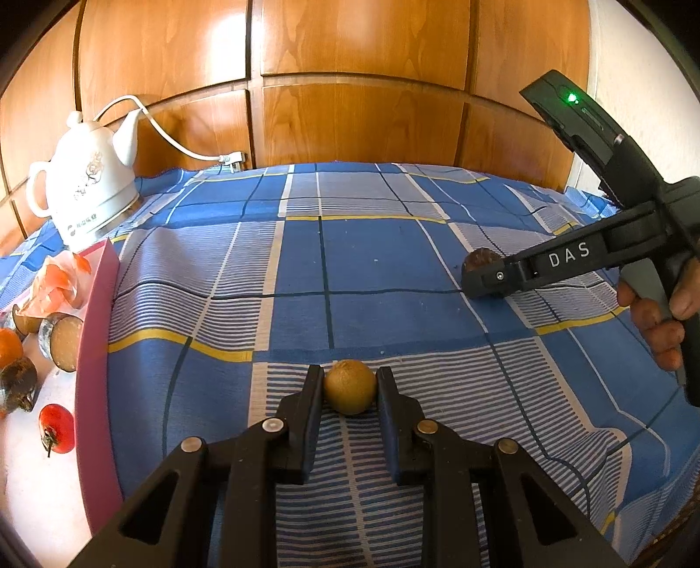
From the camera, how far is the spot at column 453, row 236? -> Roughly 24.2 centimetres
Please verify whether the lens is less than 68 centimetres from the spot at column 176, row 136. (yes/no) -> Yes
Find the difference in distance from the camera, the spot at column 522, row 143 versus the spot at column 260, row 190. -> Roughly 12.5 centimetres
In this picture, how far from the camera is the spot at column 376, row 402? -> Roughly 11.0 centimetres
I need the actual distance from the spot at column 551, row 331 to the spot at column 453, row 236, not the on-screen one. -> Roughly 13.1 centimetres
How far does the camera sit from the spot at column 551, row 331? -> Roughly 15.4 centimetres
How far is the spot at column 225, row 224 from me, looking through this camera? -> Roughly 23.5 centimetres
